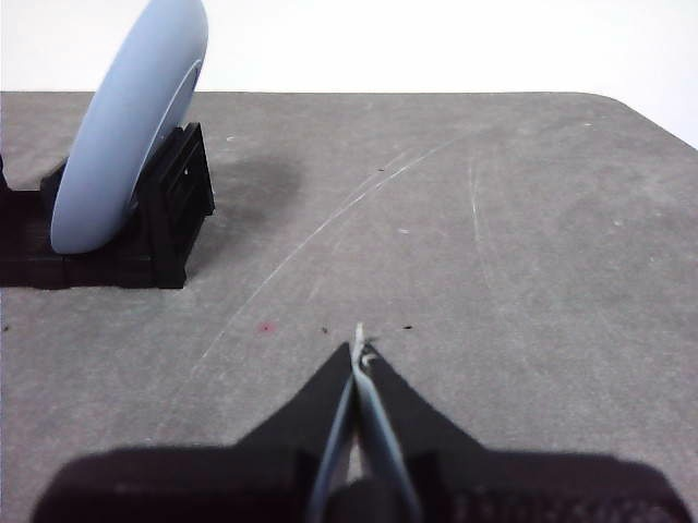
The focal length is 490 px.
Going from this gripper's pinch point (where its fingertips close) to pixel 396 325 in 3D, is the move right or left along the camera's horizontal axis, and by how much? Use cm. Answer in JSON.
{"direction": "right", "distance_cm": 2.5}

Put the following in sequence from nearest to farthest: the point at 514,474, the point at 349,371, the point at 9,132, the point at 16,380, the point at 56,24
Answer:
the point at 514,474 < the point at 349,371 < the point at 16,380 < the point at 9,132 < the point at 56,24

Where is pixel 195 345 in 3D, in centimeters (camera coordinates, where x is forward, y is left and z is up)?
(29.7, 9.8, -5.2)

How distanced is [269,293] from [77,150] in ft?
0.475

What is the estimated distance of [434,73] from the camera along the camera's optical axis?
0.717 metres

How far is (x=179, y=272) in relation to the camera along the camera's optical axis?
1.118 feet

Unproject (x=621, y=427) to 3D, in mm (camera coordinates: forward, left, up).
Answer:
(254, -135, -87)

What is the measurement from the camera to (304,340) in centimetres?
30.3

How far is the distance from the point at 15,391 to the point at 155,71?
0.614 feet

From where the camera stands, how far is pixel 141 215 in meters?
0.315

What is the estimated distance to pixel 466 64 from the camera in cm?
70.9

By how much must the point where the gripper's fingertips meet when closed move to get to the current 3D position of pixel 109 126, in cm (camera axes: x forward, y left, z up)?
(11.6, 12.5, 9.3)

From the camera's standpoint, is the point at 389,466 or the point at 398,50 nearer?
the point at 389,466

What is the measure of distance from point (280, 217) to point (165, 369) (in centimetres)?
18.4

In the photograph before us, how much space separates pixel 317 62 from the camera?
0.708 meters

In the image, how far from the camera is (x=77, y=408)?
257 millimetres

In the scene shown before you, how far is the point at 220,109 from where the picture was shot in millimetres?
664

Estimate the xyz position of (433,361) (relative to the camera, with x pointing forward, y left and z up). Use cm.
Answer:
(29.1, -4.5, -6.0)

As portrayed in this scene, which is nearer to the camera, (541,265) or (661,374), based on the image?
(661,374)

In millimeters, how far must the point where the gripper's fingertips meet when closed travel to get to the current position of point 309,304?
200

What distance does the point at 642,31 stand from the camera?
67.8cm

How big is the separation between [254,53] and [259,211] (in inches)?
14.50

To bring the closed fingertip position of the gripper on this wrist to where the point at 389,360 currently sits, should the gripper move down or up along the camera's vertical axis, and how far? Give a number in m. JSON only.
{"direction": "down", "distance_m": 0.033}

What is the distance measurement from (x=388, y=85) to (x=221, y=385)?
0.572m

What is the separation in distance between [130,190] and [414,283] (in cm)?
19.5

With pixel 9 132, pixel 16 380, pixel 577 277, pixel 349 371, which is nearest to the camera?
pixel 349 371

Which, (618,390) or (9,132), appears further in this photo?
(9,132)
